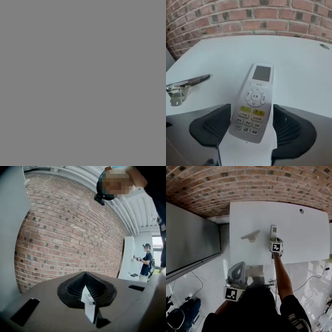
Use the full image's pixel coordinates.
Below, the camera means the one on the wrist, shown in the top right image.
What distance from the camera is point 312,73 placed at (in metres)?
0.160

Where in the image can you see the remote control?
(255, 102)

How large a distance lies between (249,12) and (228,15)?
110 mm

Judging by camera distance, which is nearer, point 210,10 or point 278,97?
point 278,97

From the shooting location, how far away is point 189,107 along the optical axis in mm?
134

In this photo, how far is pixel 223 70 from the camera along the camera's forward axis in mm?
194

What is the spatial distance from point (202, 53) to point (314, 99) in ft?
1.320

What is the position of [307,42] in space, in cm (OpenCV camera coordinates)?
(28.8, -18.7, 26.2)

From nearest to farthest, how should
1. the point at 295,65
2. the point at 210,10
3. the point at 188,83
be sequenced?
1. the point at 188,83
2. the point at 295,65
3. the point at 210,10

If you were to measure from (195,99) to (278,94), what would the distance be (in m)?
0.181

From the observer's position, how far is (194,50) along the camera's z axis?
11.61 inches

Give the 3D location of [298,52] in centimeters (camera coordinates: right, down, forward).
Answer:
(18.2, -10.6, 21.8)

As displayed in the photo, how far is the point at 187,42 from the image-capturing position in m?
0.392

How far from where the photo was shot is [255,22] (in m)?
0.276

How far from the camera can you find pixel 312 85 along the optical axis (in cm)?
14.1

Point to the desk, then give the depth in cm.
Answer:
(309, 78), 15.3 cm

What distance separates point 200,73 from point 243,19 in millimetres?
311

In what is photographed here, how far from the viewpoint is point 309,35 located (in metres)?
0.273
